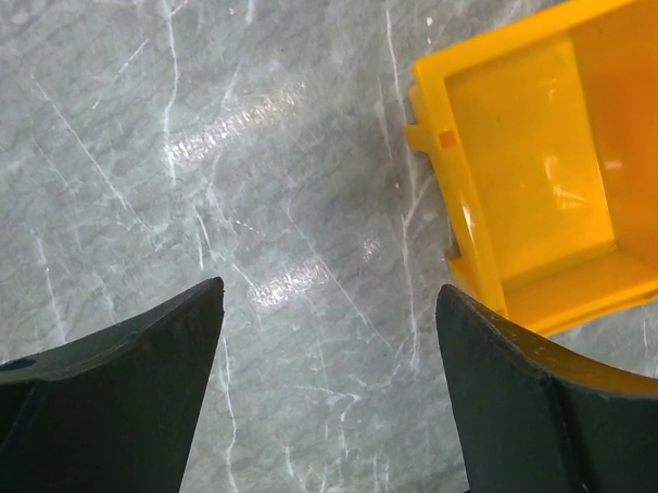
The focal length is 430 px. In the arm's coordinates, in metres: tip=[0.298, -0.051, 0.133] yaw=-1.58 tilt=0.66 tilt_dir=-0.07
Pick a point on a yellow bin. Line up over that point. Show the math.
Yellow bin: pixel (554, 128)
Spot straight below the gripper: (329, 225)
Error right in the picture: about 0.137 m
Error up in the picture: about 0.061 m
Picture right, in the arm's axes = (cos(yaw), sin(yaw)) = (cos(-1.58), sin(-1.58)) = (-0.009, -1.000)
Picture up, in the arm's axes = (-sin(yaw), cos(yaw)) = (1.000, -0.009)
Move = error right * picture right + error up * picture up = 0.137 * (-0.009, -1.000) + 0.061 * (1.000, -0.009) = (0.060, -0.138) m
Target = tip + move = (0.298, -0.051) + (0.060, -0.138) = (0.358, -0.189) m
Length of the move = sqrt(0.060^2 + (-0.138)^2) = 0.150 m
Lined up before moving (within 0.02 m)? 0.150 >= 0.02, so no
